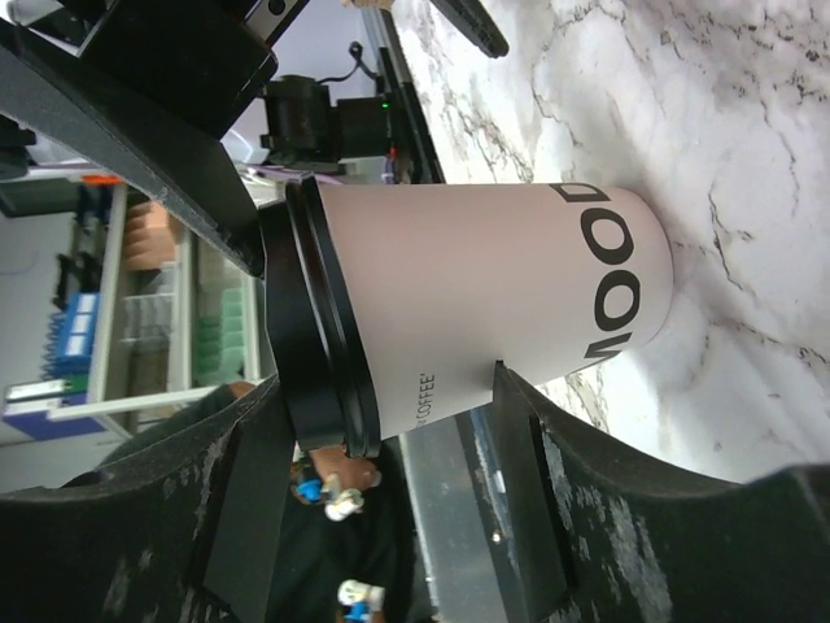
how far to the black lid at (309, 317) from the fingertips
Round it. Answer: 4cm
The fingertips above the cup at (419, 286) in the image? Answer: no
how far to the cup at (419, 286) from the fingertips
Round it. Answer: 3cm
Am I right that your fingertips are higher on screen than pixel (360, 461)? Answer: yes
